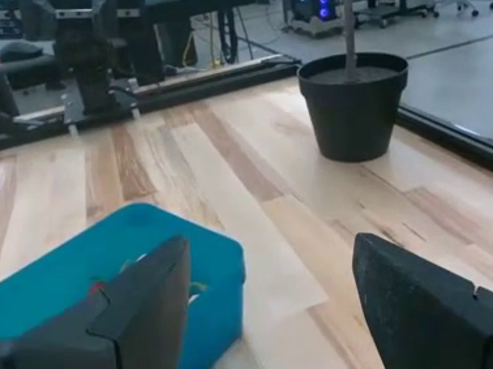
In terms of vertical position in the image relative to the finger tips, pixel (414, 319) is further down.
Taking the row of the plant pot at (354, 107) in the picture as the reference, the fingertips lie below it.
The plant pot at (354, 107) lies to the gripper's right.
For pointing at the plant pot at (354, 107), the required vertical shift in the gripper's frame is down.
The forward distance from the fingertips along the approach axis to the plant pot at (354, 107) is 35 centimeters.
